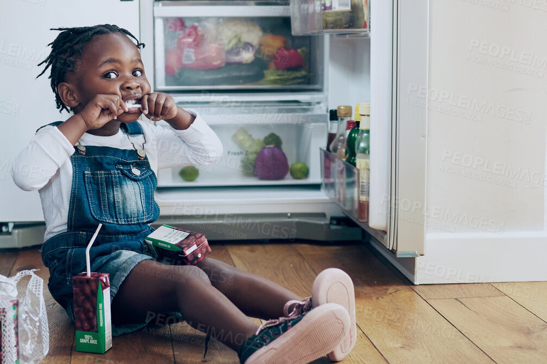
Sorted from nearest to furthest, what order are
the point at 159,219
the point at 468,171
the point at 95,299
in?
the point at 95,299, the point at 468,171, the point at 159,219

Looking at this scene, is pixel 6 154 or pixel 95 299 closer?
pixel 95 299

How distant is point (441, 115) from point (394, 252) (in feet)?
1.27

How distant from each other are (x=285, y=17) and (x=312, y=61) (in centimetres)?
17

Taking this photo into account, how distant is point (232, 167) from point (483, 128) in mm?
945

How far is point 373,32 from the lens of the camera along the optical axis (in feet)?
5.93

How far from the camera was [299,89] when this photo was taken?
2.55 metres

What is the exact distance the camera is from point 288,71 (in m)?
2.57

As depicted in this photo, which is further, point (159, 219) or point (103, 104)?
point (159, 219)

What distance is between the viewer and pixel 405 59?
69.8 inches

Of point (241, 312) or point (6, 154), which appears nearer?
point (241, 312)

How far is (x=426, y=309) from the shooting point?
5.75 ft

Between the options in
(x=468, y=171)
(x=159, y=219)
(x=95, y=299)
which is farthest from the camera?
(x=159, y=219)

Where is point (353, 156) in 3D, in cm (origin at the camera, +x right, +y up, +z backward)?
(21, 7, -214)

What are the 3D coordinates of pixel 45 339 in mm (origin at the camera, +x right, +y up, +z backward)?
(-418, -290, -1421)

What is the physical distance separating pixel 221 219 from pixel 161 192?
0.22 metres

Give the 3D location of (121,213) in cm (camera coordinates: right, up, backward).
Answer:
(-31, -6, -158)

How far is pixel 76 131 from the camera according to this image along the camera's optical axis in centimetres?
152

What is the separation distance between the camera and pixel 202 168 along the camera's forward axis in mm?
2587

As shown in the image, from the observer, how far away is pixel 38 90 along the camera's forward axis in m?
2.13

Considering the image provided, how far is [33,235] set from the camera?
2211 mm

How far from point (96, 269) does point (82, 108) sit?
34cm

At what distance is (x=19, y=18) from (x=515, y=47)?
4.20 feet
